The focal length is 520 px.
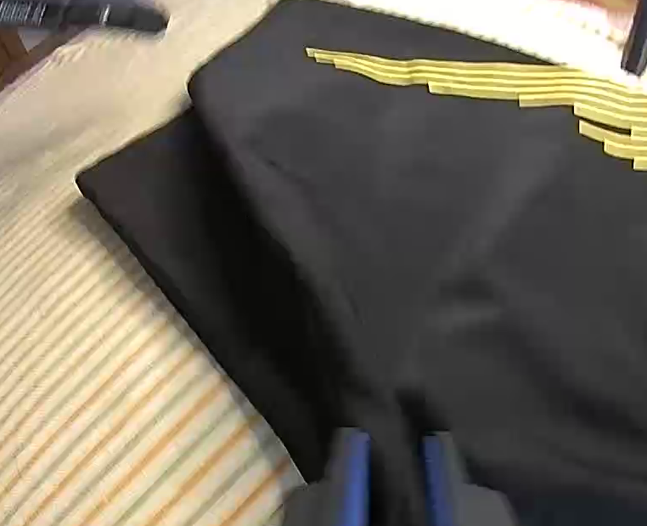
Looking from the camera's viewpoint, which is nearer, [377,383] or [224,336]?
[377,383]

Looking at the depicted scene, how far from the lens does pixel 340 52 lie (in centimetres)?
29.2

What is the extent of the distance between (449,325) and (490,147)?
9.5 centimetres

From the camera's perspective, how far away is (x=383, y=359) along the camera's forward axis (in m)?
0.167

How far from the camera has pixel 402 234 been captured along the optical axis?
19.9 centimetres

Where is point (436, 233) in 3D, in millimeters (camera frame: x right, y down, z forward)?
(42, -12, 196)

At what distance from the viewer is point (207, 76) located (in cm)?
29.9

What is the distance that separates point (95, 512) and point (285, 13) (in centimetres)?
32.5

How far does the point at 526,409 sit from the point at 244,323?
105mm

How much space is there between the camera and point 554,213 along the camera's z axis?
19.5 cm

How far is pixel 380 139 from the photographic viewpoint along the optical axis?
9.19 inches

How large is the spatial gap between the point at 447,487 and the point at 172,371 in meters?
0.130

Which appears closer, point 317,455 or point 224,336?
point 317,455

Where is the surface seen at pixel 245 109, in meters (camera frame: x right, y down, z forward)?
(-0.042, -0.081, 0.267)

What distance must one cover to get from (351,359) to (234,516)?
0.065 m

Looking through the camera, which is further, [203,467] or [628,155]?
[628,155]

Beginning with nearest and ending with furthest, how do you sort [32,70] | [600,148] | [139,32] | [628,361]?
[628,361] < [600,148] < [139,32] < [32,70]

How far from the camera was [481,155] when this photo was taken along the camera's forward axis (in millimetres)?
221

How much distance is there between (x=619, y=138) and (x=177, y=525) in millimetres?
248

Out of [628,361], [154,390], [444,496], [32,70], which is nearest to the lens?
[444,496]

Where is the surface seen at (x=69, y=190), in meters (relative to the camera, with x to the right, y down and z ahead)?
(-0.145, -0.043, 0.272)

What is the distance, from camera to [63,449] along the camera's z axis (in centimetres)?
17.9

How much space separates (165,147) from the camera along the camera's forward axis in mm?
267
